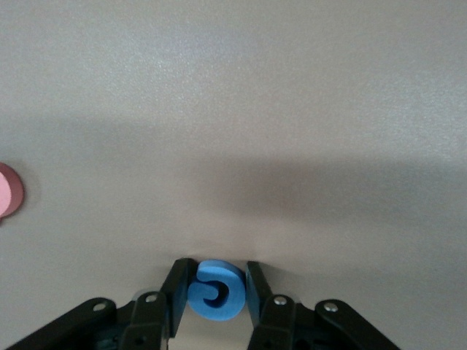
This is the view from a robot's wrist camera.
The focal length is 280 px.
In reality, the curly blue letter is 2.9 cm wide.
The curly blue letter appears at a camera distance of 14.9 cm.
